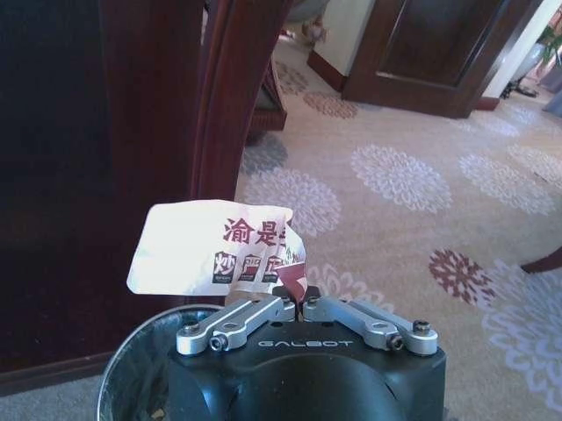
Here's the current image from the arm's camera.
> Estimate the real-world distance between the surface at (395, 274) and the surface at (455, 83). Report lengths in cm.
148.3
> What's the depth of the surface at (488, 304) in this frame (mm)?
994
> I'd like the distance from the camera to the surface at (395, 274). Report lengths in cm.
100.1
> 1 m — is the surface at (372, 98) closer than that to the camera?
No
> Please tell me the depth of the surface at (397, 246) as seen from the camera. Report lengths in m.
1.094
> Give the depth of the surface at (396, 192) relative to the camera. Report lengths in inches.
52.4
